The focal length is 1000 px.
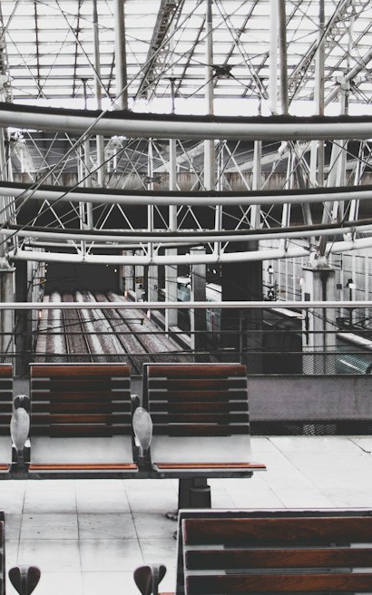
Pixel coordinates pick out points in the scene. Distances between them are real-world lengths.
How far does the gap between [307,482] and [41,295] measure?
53600mm

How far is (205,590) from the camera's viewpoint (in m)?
3.19

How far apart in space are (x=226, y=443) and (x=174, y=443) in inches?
12.9

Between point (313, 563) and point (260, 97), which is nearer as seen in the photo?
point (313, 563)

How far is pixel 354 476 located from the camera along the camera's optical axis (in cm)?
774

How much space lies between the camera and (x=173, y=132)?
8.53 metres

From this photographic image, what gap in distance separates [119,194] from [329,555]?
8.47m

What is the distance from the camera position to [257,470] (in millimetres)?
6328

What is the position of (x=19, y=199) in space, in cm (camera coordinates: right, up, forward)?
(-225, 133, 1338)

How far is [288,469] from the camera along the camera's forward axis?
311 inches

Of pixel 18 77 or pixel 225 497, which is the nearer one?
pixel 225 497

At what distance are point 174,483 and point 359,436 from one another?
2346 mm

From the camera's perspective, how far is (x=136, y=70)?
36.2m

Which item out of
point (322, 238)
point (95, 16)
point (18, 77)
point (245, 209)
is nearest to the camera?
point (95, 16)

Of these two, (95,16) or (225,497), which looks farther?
(95,16)

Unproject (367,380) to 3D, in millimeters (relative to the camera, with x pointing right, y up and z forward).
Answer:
(1616, -724, 9290)

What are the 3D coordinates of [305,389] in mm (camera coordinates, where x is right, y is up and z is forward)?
(1066, -815, 9336)

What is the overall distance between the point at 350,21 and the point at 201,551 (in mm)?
17123

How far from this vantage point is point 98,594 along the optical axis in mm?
5146

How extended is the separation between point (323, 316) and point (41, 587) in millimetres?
7170

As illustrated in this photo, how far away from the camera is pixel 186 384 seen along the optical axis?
6.53 meters

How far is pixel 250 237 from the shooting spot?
16.9 m

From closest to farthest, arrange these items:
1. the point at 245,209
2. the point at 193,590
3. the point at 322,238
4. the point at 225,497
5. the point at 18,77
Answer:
1. the point at 193,590
2. the point at 225,497
3. the point at 322,238
4. the point at 245,209
5. the point at 18,77
